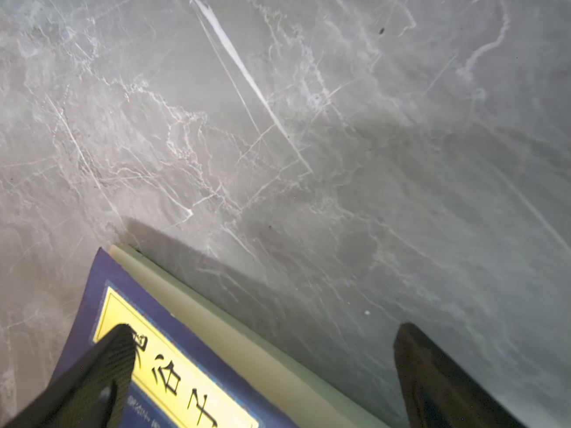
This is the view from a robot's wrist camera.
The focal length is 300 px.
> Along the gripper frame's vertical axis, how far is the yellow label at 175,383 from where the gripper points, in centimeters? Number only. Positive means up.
-4.6
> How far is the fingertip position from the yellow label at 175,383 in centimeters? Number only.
6.1
